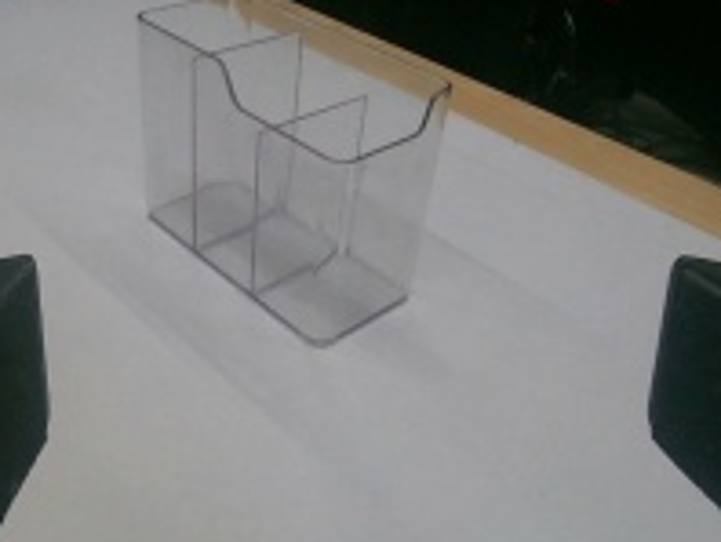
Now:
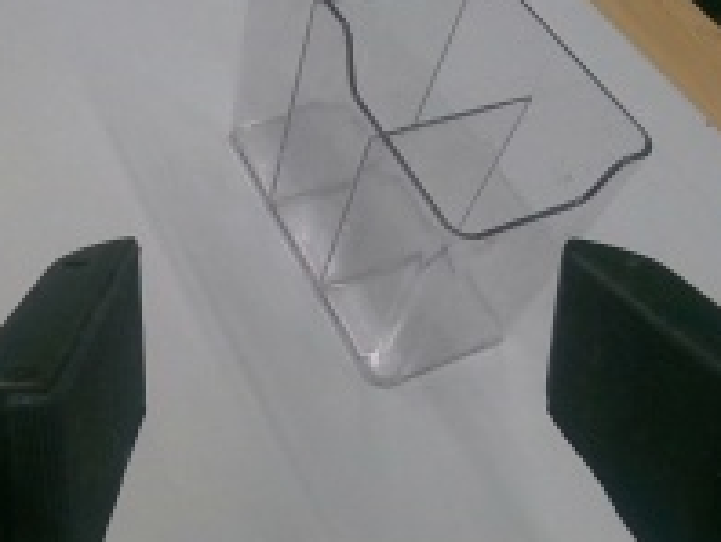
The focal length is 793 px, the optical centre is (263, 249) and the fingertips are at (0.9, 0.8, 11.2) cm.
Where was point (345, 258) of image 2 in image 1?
[264, 273]
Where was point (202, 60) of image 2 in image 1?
[109, 175]
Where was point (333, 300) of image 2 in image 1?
[266, 300]
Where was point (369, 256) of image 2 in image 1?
[282, 267]
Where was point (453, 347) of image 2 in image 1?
[368, 310]
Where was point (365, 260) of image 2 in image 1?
[280, 270]
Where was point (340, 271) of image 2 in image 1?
[264, 281]
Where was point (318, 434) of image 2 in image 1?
[281, 389]
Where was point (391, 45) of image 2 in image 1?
[259, 76]
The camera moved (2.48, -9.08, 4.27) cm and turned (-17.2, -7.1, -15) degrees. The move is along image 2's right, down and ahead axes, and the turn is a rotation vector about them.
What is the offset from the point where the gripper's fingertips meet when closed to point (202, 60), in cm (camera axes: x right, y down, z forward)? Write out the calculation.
Match in image 1: (109, 175)
Lens distortion: small
Corrected for the turn = (109, 175) rotated by (17.2, 7.1, 15) degrees = (259, -103)
Parallax in y = -103 - 60 = -163 px
Pixels from centre = -103 - 249 = -352 px
Depth = (focal length · move down - pixels from centre · move ahead) / parallax = (793 · (-9.08) - (-352) · 4.27) / (-163) = (-7200.44 - (-1503.04)) / (-163) = -5697.4 / (-163) = 35.0 cm
Right of the camera = (x - centre x) · depth / focal length = (202 - 263) · 35.0 / 793 = -2.7 cm
Down from the camera = (y - centre y) · depth / focal length = (60 - 249) · 35.0 / 793 = -8.3 cm
Offset = (right, down, depth) - fingertips = (-2.7, -8.3, 35.0) - (0.9, 0.8, 11.2) = (-3.6, -9.1, 23.8) cm
Between the fingers? no
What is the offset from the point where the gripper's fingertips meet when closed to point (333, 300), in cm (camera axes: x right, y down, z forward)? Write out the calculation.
Match in image 1: (266, 300)
Lens distortion: small
Corrected for the turn = (266, 300) rotated by (17.2, 7.1, 15) degrees = (384, 73)
Parallax in y = 73 - 300 = -227 px
Pixels from centre = 73 - 249 = -176 px
Depth = (focal length · move down - pixels from centre · move ahead) / parallax = (793 · (-9.08) - (-176) · 4.27) / (-227) = (-7200.44 - (-751.52)) / (-227) = -6448.92 / (-227) = 28.4 cm
Right of the camera = (x - centre x) · depth / focal length = (333 - 263) · 28.4 / 793 = 2.5 cm
Down from the camera = (y - centre y) · depth / focal length = (300 - 249) · 28.4 / 793 = 1.8 cm
Offset = (right, down, depth) - fingertips = (2.5, 1.8, 28.4) - (0.9, 0.8, 11.2) = (1.6, 1.0, 17.2) cm
Between the fingers? no
